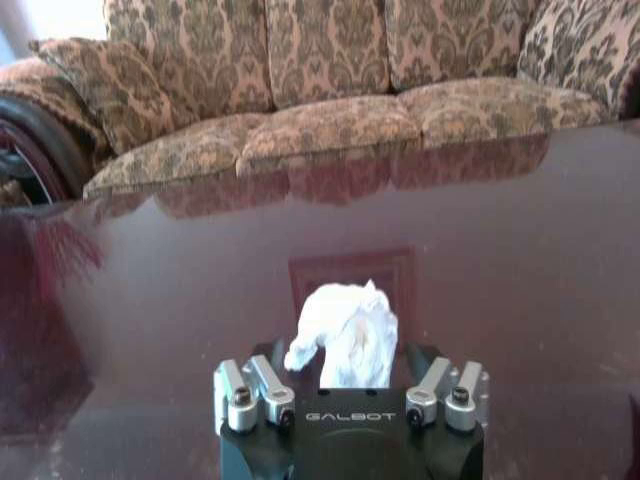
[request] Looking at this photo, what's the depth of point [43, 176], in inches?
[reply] Maybe 42.3 in.
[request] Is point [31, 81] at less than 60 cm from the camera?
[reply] No
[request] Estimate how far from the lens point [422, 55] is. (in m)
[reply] It's 1.373 m away.
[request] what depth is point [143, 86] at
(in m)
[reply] I'd estimate 1.268 m.
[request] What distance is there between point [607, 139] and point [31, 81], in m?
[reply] Close to 1.569 m.
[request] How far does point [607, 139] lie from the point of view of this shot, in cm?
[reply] Estimated at 51.5 cm.
